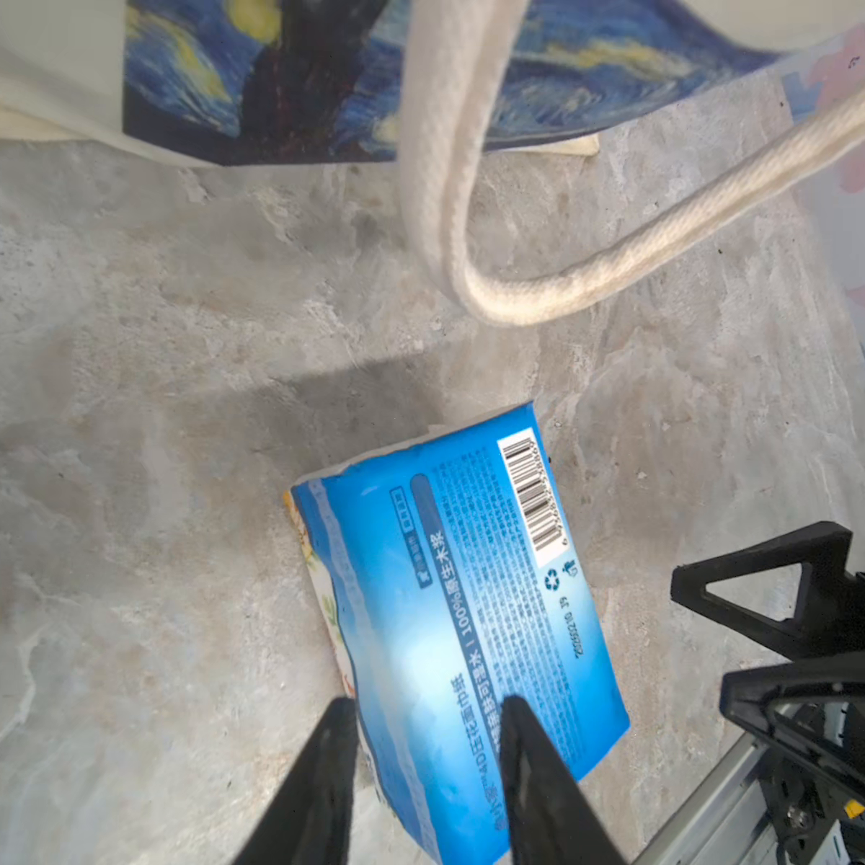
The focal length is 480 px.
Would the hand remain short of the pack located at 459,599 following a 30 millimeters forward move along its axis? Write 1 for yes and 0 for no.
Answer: 1
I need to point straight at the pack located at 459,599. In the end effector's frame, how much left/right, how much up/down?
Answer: right by 10 millimeters, then down by 30 millimeters
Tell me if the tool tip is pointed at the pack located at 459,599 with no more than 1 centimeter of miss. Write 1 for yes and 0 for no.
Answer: 0
